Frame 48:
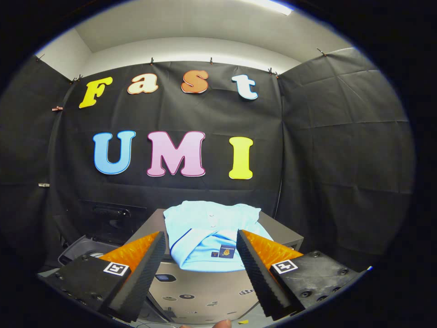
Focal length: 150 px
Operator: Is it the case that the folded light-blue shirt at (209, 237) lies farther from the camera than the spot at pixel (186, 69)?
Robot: No.
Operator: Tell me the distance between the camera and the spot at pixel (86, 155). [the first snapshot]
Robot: 72.8 cm.
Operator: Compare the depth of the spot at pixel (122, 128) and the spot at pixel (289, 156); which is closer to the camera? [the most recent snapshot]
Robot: The spot at pixel (122, 128).
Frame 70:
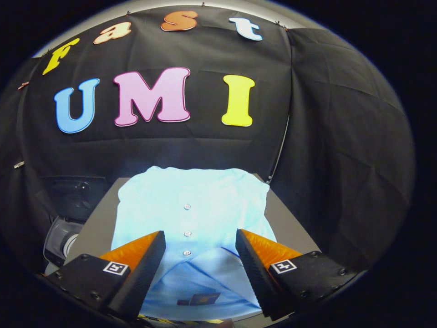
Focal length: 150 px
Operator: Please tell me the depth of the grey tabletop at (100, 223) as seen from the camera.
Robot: 18.4 cm.
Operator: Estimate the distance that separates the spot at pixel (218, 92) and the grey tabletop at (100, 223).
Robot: 73.3 cm.
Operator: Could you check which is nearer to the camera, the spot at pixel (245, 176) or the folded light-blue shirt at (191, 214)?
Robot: The folded light-blue shirt at (191, 214).
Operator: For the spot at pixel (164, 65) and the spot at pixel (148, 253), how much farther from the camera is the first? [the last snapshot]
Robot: 43.8 cm.
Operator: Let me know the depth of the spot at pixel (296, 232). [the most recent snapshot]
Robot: 19.6 cm.
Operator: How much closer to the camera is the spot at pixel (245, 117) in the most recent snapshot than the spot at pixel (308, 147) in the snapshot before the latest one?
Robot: 15.0 cm.
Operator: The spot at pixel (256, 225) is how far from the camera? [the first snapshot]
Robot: 35.5 cm.
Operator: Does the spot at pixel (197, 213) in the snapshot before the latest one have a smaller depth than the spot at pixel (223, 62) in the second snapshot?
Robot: Yes.
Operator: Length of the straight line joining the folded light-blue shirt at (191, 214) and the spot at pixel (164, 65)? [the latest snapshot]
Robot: 72.9 cm.
